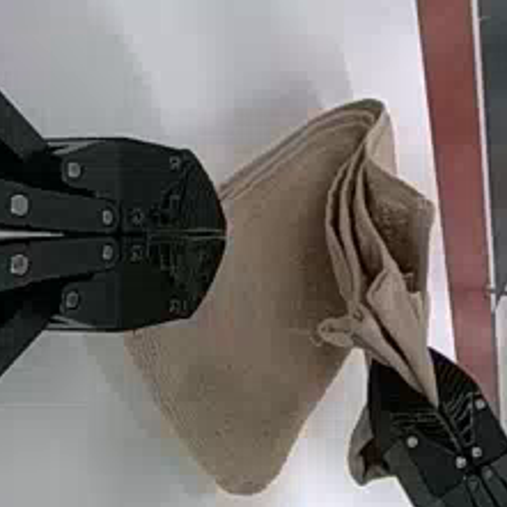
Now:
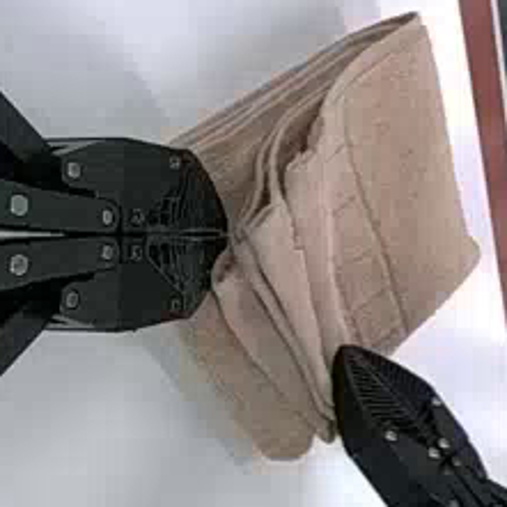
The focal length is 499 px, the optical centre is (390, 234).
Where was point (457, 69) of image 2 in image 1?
[419, 137]
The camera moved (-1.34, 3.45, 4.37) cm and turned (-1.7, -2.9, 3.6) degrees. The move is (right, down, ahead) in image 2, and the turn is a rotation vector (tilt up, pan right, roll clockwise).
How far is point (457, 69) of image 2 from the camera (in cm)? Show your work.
Same point in image 1: (419, 137)
Lens distortion: small
Without the rotation = (419, 137) rotated by (1.7, 2.9, -3.6) degrees = (438, 119)
Shift in y = 119 - 69 = 50 px
Pixels from centre = 119 - 234 = -115 px
Depth = (focal length * move down - pixels from centre * move ahead) / shift = (499 * 3.45 - (-115) * 4.37) / 50 = (1721.55 - (-502.55)) / 50 = 2224.1 / 50 = 44.5 cm
